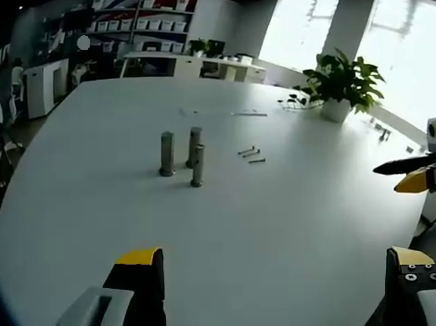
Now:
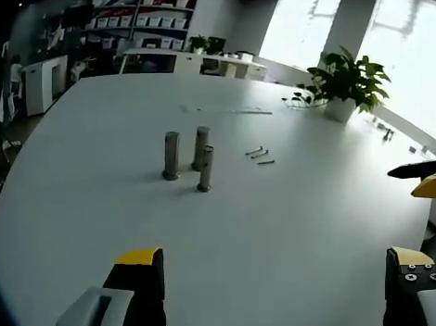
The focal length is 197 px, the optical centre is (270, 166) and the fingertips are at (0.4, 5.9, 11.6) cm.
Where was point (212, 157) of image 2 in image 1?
[203, 155]
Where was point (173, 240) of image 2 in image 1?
[169, 235]
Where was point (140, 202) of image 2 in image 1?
[138, 197]
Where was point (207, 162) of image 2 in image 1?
[198, 159]
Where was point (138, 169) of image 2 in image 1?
[136, 168]
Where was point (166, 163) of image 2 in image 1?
[162, 161]
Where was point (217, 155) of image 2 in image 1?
[207, 152]
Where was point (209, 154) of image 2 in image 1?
[200, 151]
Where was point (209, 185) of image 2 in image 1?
[201, 181]
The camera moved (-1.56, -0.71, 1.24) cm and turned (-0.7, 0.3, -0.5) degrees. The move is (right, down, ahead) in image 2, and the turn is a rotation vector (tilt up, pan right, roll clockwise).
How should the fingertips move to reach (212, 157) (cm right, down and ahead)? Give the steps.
In image 1: (203, 155)
Lens distortion: small
Corrected for the turn = (203, 155) rotated by (0.7, -0.3, 0.5) degrees = (202, 152)
Disparity in x = 202 − 212 = -10 px
Pixels from centre = 202 − 270 = -68 px
Depth = (focal length × move right − pixels from centre × move ahead) ÷ disparity = (197 × (-1.56) − (-68) × 1.24) ÷ (-10) = (-307.32 − (-84.32)) ÷ (-10) = -223 ÷ (-10) = 22.3 cm
Right of the camera ≈ -6.8 cm
Down from the camera ≈ -1.0 cm
Offset = (right, down, depth) − fingertips = (-6.8, -1.0, 22.3) − (0.4, 5.9, 11.6) = (-7.2, -6.9, 10.7) cm
If I closed now, would that point be between the fingertips? no
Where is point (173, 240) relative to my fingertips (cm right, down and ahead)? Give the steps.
In image 1: (169, 235)
Lens distortion: too large to triangulate
Estimated depth ≈ 17.6 cm
Right of the camera ≈ -10.0 cm
Down from the camera ≈ 7.7 cm
Offset = (right, down, depth) − fingertips = (-10.0, 7.7, 17.6) − (0.4, 5.9, 11.6) = (-10.4, 1.8, 6.0) cm
If I closed now, would that point be between the fingertips? no
